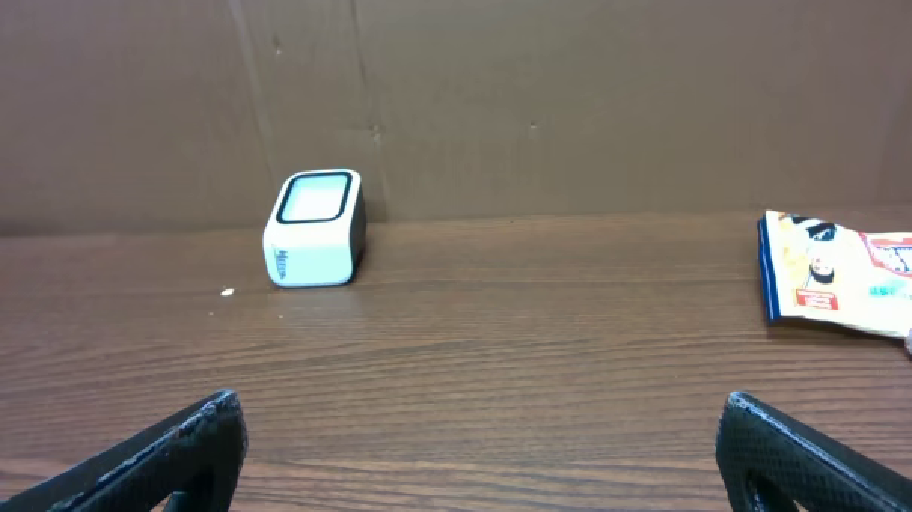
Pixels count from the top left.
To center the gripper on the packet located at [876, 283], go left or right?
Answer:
Right.
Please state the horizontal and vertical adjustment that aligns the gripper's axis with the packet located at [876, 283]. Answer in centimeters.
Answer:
30.7 cm right, then 11.6 cm down.
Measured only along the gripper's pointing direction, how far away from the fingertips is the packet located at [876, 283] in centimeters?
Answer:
25.7 cm.
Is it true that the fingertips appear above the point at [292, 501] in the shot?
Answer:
Yes.
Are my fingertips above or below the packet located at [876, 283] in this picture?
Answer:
Below.
